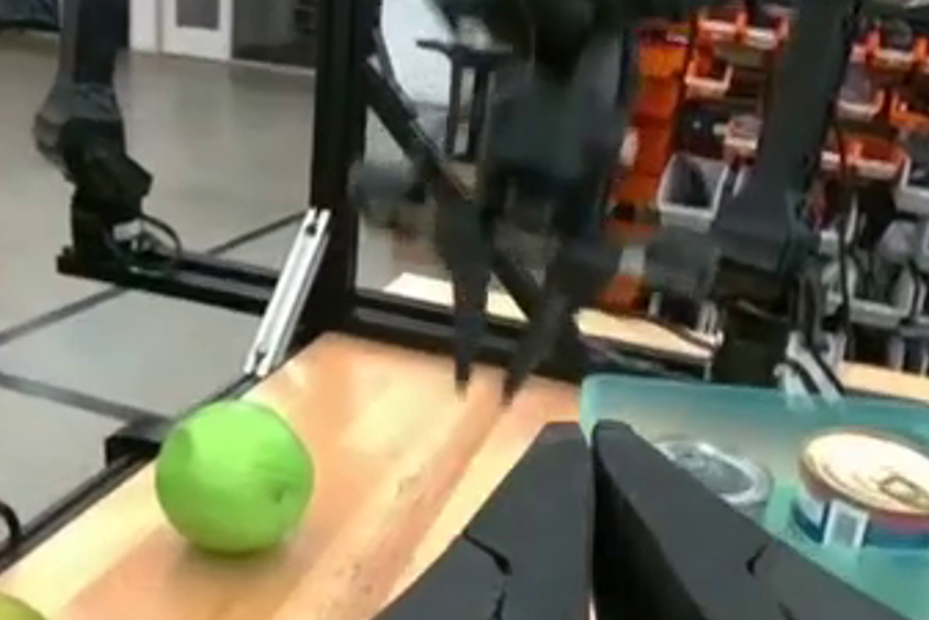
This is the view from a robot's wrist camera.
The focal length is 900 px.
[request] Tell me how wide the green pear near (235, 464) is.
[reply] roughly 3.2 inches
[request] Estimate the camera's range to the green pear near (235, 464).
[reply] roughly 18.0 inches
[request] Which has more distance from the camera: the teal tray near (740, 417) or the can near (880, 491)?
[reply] the teal tray
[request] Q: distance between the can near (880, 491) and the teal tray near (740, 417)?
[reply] roughly 5.7 inches
